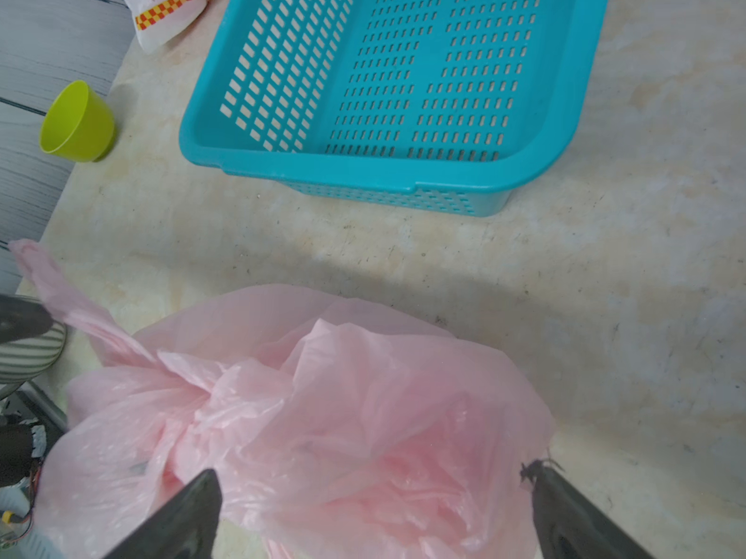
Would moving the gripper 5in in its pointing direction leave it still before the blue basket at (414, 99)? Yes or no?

Yes

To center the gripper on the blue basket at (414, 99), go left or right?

Right

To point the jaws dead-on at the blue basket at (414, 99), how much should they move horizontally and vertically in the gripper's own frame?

1.1in right and 4.2in up

